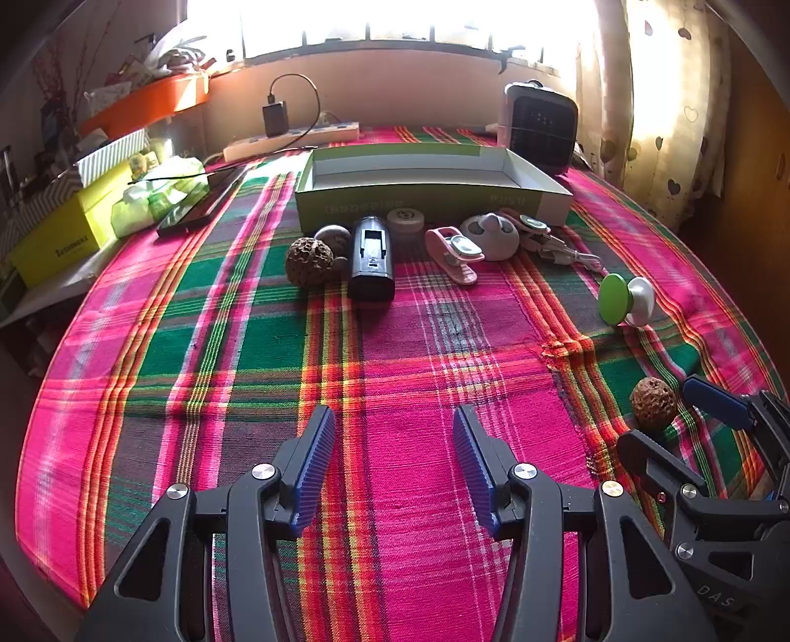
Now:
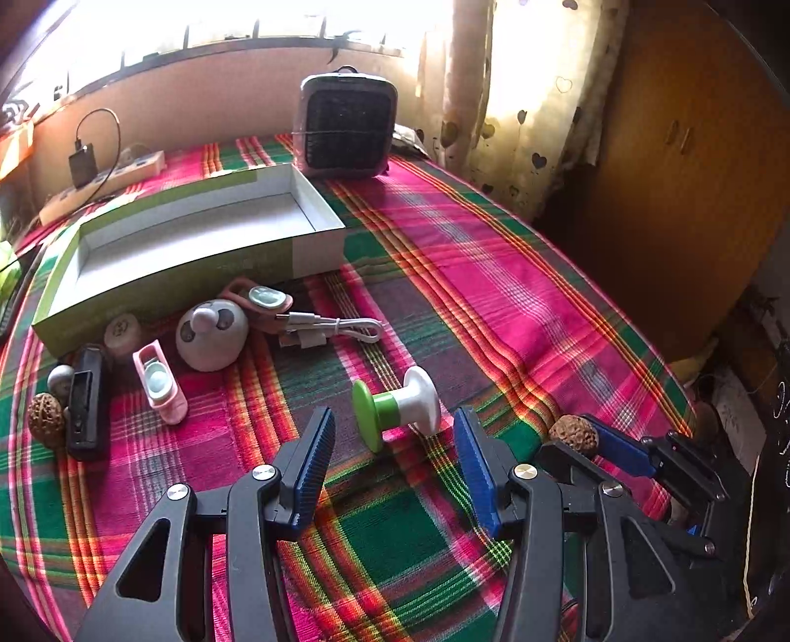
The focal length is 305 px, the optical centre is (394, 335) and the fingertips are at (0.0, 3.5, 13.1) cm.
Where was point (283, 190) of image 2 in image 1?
[497, 168]
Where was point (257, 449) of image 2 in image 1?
[538, 311]
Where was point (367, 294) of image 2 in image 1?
[584, 246]
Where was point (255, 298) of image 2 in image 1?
[524, 220]
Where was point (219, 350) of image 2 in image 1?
[501, 246]
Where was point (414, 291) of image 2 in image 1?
[612, 252]
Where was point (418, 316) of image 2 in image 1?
[618, 267]
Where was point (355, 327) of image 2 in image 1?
[588, 259]
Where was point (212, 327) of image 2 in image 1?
[499, 228]
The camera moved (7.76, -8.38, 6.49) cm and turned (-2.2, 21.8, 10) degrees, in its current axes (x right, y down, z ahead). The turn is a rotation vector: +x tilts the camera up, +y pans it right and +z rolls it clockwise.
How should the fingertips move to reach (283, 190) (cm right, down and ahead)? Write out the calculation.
Match in image 1: (497, 168)
Lens distortion: too large to triangulate
Estimated depth: about 27.8 cm
Right of the camera: about -11.6 cm
Down from the camera: about -15.2 cm
Offset = (right, down, depth) - fingertips = (-11.6, -15.2, 27.8) - (0.0, 3.5, 13.1) = (-11.6, -18.7, 14.7) cm
Between the fingers? no
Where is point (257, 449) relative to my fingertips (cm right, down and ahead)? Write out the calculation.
Match in image 1: (538, 311)
Lens distortion: too large to triangulate
Estimated depth: about 12.5 cm
Right of the camera: about -6.4 cm
Down from the camera: about 5.3 cm
Offset = (right, down, depth) - fingertips = (-6.4, 5.3, 12.5) - (0.0, 3.5, 13.1) = (-6.4, 1.8, -0.6) cm
Between the fingers? no
